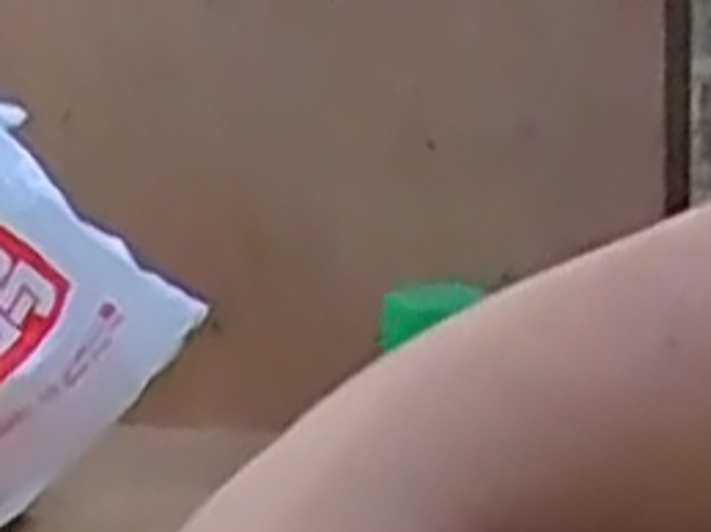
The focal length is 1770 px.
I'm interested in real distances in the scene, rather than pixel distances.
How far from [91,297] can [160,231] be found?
0.823 ft

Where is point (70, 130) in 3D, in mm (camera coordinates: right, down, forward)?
(-181, -86, 1122)

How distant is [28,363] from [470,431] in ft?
2.23

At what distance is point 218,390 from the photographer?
45.59 inches

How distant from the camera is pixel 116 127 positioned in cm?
111.6

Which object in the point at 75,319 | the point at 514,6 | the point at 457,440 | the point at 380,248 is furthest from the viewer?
the point at 380,248

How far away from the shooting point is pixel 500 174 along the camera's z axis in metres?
1.05

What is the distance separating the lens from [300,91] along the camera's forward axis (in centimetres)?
107.4

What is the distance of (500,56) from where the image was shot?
1.01 m

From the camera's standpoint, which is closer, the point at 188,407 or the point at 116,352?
the point at 116,352

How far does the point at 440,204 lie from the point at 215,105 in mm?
152

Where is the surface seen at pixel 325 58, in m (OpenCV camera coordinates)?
(-0.018, -0.123, 1.056)

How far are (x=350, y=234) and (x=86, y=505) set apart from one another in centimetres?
23.6

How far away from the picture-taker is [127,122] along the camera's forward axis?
1113 mm

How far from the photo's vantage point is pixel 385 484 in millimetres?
223

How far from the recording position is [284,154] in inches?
43.19

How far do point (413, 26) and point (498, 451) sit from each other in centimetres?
81.3

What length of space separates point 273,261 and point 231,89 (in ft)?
0.38

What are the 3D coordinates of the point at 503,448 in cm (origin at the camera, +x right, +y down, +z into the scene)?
(1.9, 2.4, 22.8)

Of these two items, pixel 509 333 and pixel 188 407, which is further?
pixel 188 407

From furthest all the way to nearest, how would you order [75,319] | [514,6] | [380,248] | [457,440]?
1. [380,248]
2. [514,6]
3. [75,319]
4. [457,440]

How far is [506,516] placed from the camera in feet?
0.75

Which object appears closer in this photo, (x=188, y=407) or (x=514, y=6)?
(x=514, y=6)
